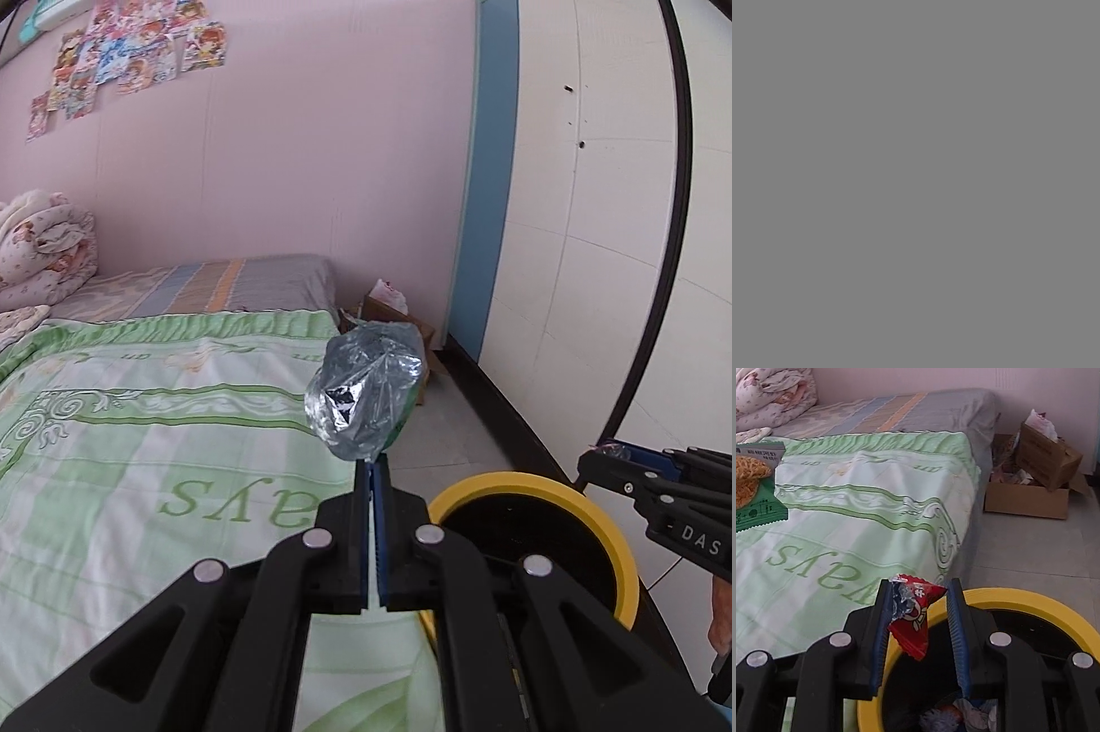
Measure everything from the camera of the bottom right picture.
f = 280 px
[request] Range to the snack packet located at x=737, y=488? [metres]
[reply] 0.148 metres or so.
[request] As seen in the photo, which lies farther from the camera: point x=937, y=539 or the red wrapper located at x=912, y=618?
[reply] Point x=937, y=539 is further.
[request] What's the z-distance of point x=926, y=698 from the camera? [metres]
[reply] It's 0.428 metres away.
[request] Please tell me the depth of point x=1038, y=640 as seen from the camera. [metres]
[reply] I'd estimate 0.326 metres.
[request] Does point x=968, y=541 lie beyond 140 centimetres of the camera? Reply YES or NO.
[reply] NO
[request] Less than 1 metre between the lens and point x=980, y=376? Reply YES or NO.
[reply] NO
